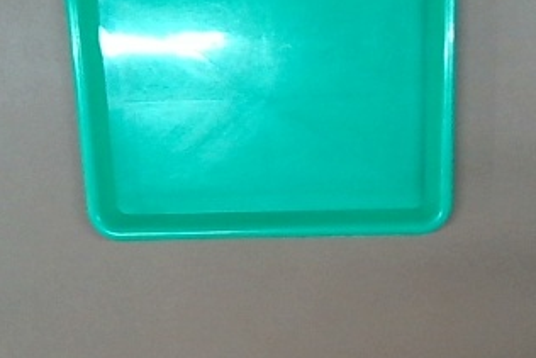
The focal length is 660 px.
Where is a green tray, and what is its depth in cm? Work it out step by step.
Pixel: (268, 87)
Endpoints: (77, 96), (454, 87)
Size in pixels = sqrt((454 - 77)^2 + (96 - 87)^2) = 377 px
Real size ≈ 33.7 cm
Depth = focal length * real size / size in pixels = 660 * 33.7 / 377 = 59.0 cm
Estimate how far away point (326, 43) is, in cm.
59.7
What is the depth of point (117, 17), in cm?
59.1
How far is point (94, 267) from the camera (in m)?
0.65
